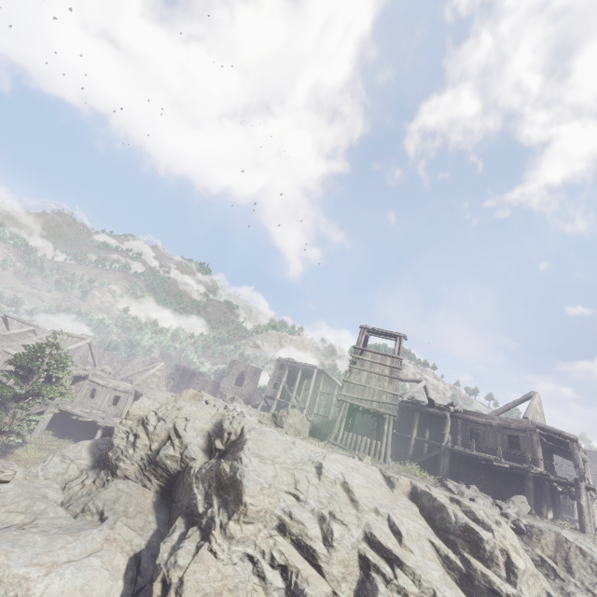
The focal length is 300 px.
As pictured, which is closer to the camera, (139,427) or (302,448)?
(302,448)

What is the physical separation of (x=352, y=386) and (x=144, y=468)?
12.5 m

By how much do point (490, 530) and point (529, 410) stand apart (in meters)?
15.0

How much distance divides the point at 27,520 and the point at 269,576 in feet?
29.9

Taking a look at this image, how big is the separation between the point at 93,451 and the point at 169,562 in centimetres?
976

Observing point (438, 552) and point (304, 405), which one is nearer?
point (438, 552)

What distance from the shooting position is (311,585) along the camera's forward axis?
8.73 m

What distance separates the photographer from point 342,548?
952 cm

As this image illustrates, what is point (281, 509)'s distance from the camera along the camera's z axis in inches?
396

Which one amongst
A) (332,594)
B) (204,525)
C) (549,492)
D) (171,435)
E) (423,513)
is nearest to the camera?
(332,594)

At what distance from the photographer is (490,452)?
69.4 feet

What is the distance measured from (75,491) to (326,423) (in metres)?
29.4

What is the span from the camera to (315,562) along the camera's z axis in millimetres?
9258

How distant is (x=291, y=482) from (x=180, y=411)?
22.7 ft

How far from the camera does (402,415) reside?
2650 centimetres

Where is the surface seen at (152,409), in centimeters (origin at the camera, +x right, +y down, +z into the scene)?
(-753, 575, 1541)

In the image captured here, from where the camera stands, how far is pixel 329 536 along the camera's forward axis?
378 inches

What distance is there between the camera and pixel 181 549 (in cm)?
903

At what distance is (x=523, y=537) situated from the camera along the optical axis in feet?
39.4

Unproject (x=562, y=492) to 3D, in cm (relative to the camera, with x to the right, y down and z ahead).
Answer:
(1985, 1458, 2248)

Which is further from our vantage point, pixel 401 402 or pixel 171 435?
pixel 401 402

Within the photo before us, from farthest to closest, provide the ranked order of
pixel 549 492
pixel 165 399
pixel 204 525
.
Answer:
pixel 549 492, pixel 165 399, pixel 204 525

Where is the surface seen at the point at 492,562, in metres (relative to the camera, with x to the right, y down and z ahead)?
(6.45, 8.78, 9.95)
